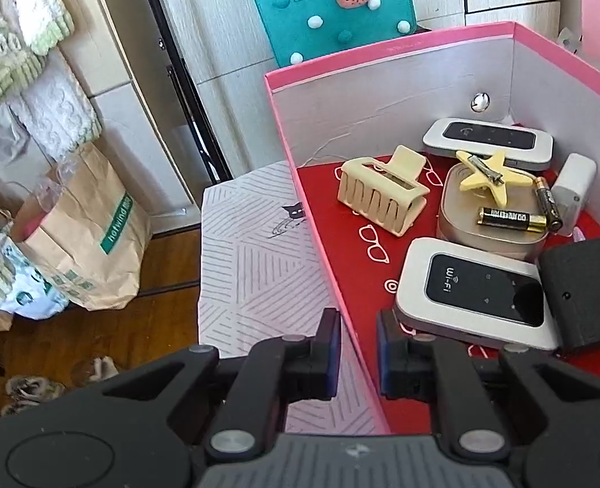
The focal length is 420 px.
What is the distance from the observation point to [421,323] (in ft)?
0.69

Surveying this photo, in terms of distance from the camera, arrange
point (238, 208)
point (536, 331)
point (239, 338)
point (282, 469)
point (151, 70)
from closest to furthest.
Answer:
point (282, 469)
point (536, 331)
point (239, 338)
point (238, 208)
point (151, 70)

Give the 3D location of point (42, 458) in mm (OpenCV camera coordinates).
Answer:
(-41, 34, 51)

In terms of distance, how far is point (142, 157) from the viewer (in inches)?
46.17

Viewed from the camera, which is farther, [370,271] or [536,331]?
[370,271]

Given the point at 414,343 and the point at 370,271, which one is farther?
the point at 370,271

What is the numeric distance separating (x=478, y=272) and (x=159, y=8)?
34.77 inches

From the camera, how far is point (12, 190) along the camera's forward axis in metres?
1.14

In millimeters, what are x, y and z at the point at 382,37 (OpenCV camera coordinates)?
(158, -417, 776)

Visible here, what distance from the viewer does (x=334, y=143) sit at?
1.051 ft

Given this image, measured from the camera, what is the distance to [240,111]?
1025 millimetres

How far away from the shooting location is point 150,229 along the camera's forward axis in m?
1.16

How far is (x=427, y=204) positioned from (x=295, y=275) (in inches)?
4.10

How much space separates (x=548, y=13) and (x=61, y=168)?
4.567ft

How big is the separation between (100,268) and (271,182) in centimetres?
73.6

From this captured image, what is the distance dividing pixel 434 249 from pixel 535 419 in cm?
18.0

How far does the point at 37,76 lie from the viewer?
2.490 ft

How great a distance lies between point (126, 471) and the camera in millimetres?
52

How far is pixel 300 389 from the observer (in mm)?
101

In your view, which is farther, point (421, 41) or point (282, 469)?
point (421, 41)

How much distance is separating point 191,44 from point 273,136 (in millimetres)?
334

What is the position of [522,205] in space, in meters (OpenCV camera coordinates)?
(0.141, -0.024, 0.243)

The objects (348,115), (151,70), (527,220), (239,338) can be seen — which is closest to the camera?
(527,220)
